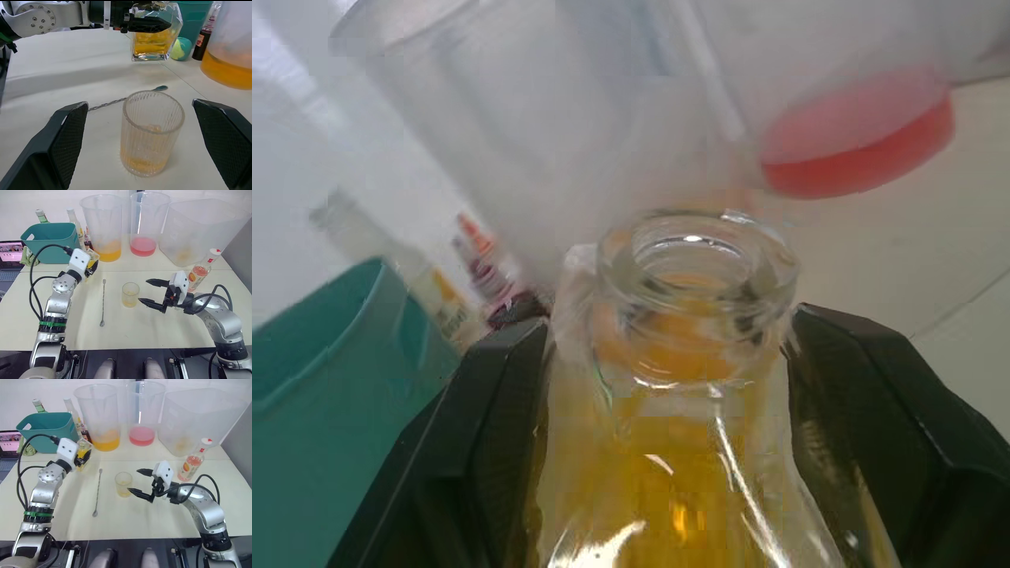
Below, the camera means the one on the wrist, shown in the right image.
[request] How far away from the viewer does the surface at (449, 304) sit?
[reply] ~39.3 cm.
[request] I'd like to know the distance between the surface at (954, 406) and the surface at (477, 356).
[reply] ~6.9 cm.
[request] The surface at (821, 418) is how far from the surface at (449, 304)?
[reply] ~36.4 cm.
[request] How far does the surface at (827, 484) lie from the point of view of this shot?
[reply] ~7.6 cm.
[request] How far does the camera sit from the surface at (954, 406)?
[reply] ~6.3 cm.
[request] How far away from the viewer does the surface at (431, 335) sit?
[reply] ~33.2 cm.
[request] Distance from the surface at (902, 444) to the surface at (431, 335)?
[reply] ~32.4 cm.
